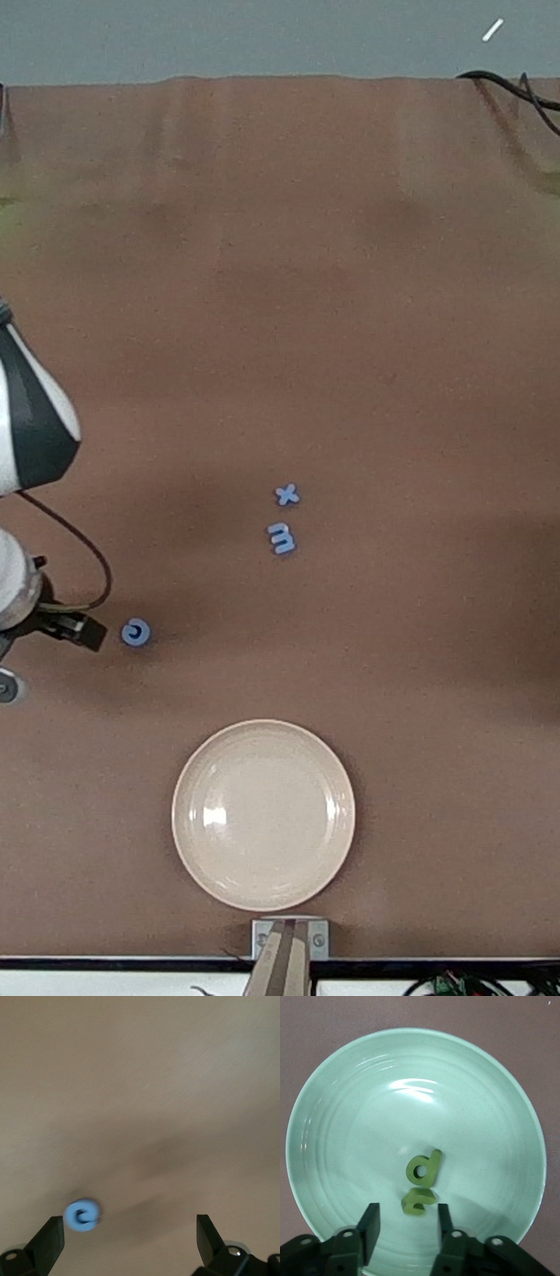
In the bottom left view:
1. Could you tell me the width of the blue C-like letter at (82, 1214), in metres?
0.035 m
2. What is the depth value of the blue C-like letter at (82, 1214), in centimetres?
22.3 cm
